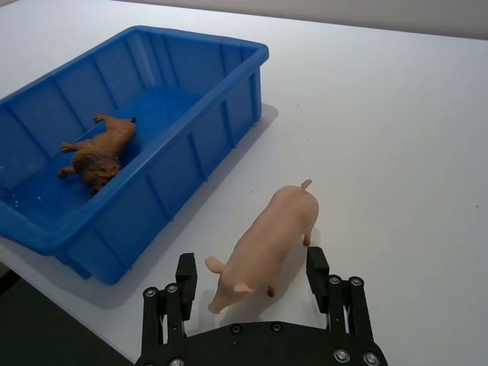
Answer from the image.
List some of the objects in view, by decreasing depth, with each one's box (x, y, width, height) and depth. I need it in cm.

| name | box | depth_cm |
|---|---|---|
| blue plastic bin | [0, 27, 268, 257] | 35.0 |
| brown toy lion | [58, 114, 78, 81] | 24.1 |
| pink toy pig | [205, 179, 114, 134] | 15.6 |

